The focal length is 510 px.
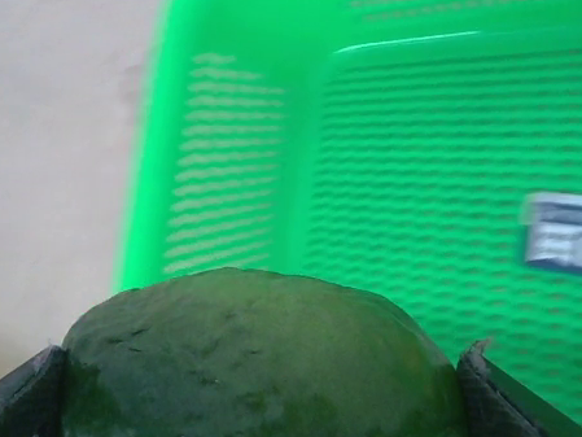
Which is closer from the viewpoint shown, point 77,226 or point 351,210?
point 351,210

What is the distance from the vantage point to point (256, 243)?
0.274 metres

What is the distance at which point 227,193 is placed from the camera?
0.257 metres

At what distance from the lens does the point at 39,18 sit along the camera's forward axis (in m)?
0.452

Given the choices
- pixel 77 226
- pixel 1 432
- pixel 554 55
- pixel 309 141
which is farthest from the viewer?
pixel 77 226

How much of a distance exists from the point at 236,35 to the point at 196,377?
8.21 inches

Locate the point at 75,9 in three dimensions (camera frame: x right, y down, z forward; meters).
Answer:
(-0.188, -0.182, 0.427)

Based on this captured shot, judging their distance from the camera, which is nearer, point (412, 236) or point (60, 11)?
point (412, 236)

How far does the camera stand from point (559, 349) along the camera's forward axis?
228 mm

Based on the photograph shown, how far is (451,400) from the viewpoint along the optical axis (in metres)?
0.085

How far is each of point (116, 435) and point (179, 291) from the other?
1.05 inches

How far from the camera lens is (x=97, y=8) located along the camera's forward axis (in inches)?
16.27

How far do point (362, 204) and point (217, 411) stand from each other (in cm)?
21.5

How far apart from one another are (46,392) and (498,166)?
0.225 m

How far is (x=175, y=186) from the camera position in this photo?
233mm

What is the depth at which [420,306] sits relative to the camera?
0.842ft

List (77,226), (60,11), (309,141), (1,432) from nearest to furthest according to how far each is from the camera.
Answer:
1. (1,432)
2. (309,141)
3. (77,226)
4. (60,11)

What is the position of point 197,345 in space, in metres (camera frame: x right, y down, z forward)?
(-0.015, 0.020, 0.079)

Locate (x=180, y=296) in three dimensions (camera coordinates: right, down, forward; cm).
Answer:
(-2.0, 1.4, 8.9)

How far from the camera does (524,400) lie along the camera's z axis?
7.6 cm

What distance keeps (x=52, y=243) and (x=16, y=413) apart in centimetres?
35.8

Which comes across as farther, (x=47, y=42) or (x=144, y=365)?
(x=47, y=42)

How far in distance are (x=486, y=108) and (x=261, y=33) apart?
118 mm
